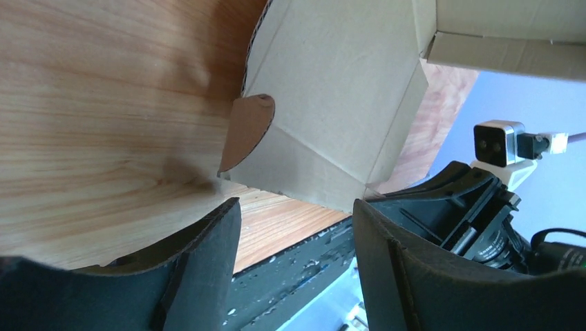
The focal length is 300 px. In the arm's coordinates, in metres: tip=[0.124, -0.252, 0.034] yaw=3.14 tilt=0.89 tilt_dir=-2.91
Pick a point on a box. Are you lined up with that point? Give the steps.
Box: at (334, 86)
Where the gripper would land if lowered vertically: (254, 176)
Gap right in the image ≈ 0.059 m
Gap up in the image ≈ 0.035 m
Image right, in the arm's axes = (cos(yaw), sin(yaw)) = (cos(3.14), sin(3.14)) = (-1.000, 0.002)
Image up, in the arm's axes = (-sin(yaw), cos(yaw)) = (-0.002, -1.000)
Move = gap right × image right + gap up × image up = 0.059 × (-1.000, 0.002) + 0.035 × (-0.002, -1.000) = (-0.059, -0.035) m
Goal = tip + move = (0.124, -0.252) + (-0.059, -0.035) = (0.065, -0.287) m
Length of the move = √((-0.059)² + (-0.035)²) = 0.069 m
Lined up (within 0.02 m)? 0.069 ≥ 0.02, so no
